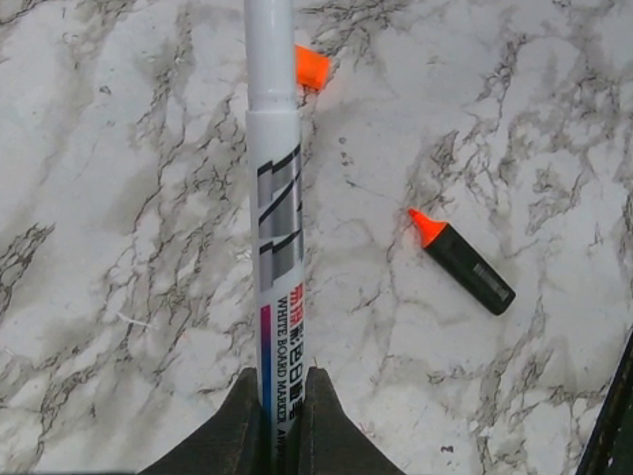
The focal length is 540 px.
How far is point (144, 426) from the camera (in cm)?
30.3
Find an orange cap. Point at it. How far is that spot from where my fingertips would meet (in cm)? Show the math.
Where the fingertips would meet: pixel (289, 382), depth ≈ 14.9 cm
Orange cap: pixel (313, 66), depth ≈ 38.6 cm
Forward = object depth - fingertip depth = 38.6 - 14.9 = 23.7 cm
Right of the fingertips ≈ 0.7 cm
Down from the fingertips ≈ -19.9 cm
Distance = √(forward² + right² + down²) = √(23.7² + 0.7² + (-19.9)²) = 31.0 cm
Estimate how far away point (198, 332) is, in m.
0.326
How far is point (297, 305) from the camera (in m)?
0.105
